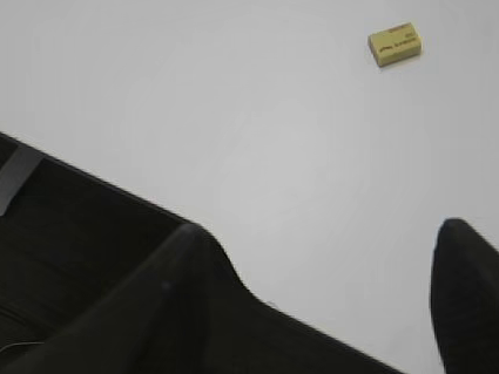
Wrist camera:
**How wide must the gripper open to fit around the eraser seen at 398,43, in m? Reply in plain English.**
The span of the eraser seen at 398,43 from edge to edge is 0.023 m.

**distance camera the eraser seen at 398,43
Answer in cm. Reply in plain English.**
From the lens, the eraser seen at 398,43 is about 38.9 cm away.

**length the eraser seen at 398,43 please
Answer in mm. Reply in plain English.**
At full length, the eraser seen at 398,43 measures close to 33 mm.

